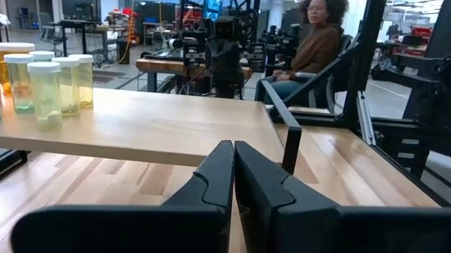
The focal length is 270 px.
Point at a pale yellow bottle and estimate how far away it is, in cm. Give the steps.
Position in the image: (84, 57)
Edges: (81, 54), (81, 106)
Apparent size = 106 − 54 = 52 px
Real size ≈ 6.4 cm
Depth = focal length × real size ÷ apparent size = 270 × 6.4 ÷ 52 = 33.2 cm
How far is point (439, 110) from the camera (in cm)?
73.2
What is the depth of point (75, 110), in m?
0.307
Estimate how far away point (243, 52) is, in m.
0.632
